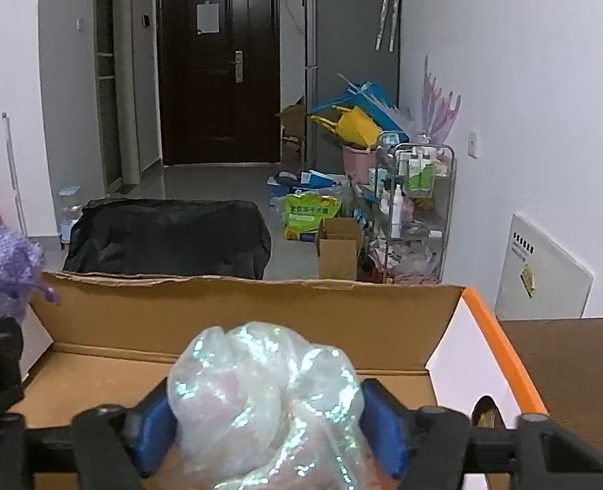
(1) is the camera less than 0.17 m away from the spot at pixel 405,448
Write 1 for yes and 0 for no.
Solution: 1
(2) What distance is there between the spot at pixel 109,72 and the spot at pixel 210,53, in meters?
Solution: 1.18 m
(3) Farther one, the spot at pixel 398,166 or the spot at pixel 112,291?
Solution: The spot at pixel 398,166
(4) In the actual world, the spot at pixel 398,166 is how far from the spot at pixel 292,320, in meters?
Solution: 1.54 m
